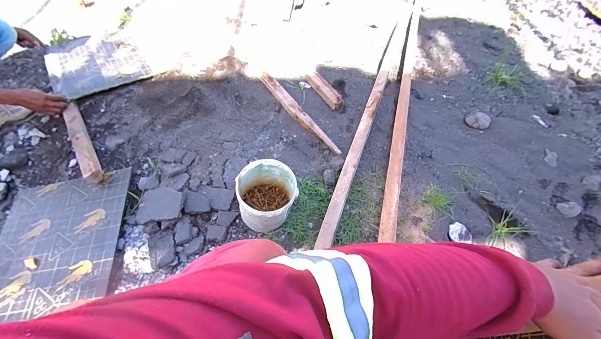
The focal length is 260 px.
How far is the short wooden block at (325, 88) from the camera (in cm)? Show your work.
Endpoints: (308, 71), (340, 107)
Real size ≈ 22.0 cm
Size in pixels = √((340 − 308)² + (107 − 71)²) = 48 px
Distance = focal length × real size ÷ size in pixels = 260 × 22.0 ÷ 48 = 119.2 cm
